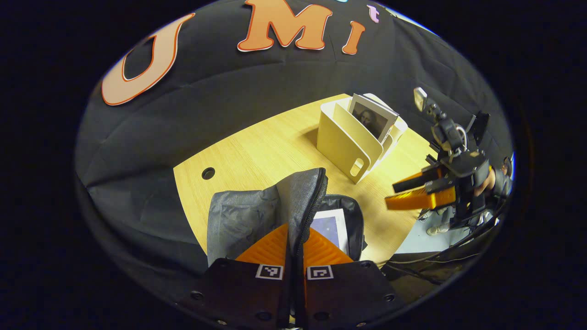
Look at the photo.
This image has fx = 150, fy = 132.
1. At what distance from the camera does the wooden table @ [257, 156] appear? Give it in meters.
Its depth is about 0.528 m.
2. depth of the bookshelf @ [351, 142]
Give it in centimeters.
Looks like 37.4 cm.
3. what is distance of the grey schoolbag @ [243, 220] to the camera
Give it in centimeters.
It's 34.4 cm away.
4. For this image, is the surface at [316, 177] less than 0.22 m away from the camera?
Yep
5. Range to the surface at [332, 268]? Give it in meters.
Approximately 0.063 m.
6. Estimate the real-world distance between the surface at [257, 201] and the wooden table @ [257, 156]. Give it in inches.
Roughly 8.6 in.
